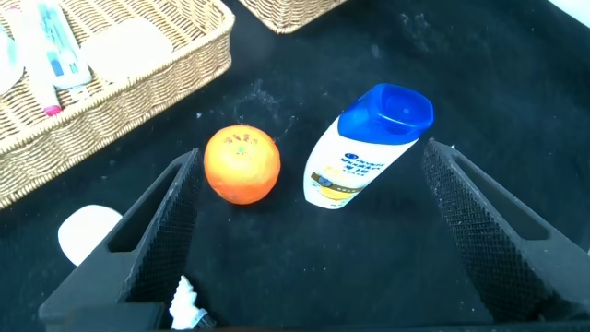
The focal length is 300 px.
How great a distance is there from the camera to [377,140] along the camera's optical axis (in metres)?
0.197

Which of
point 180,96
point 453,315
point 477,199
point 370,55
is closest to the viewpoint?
point 477,199

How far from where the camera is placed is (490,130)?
1.364ft

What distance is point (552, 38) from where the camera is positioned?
540 mm

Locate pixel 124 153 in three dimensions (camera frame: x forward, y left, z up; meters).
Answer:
(0.311, 0.172, 0.012)

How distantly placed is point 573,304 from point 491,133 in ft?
1.398

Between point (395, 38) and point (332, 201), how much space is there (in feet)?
1.034

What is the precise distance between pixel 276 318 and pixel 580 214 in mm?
411

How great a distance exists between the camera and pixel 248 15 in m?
0.431

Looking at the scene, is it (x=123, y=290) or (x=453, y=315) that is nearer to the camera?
(x=123, y=290)

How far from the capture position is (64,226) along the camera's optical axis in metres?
0.241

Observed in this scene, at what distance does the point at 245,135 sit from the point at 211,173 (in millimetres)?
45

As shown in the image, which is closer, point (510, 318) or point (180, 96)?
point (510, 318)

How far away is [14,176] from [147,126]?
121 millimetres

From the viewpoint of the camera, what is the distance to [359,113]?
0.194 meters

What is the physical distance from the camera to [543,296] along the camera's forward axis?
0.065 m

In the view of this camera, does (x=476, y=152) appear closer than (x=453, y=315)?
No

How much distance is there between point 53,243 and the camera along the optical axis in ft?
0.863

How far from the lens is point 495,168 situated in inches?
15.29

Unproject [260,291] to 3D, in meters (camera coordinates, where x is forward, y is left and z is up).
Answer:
(0.276, 0.027, -0.118)

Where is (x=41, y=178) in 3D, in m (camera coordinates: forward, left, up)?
(0.276, 0.232, -0.013)

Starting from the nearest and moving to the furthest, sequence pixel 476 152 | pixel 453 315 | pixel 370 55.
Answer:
pixel 453 315 → pixel 476 152 → pixel 370 55

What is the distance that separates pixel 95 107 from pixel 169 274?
0.780 feet
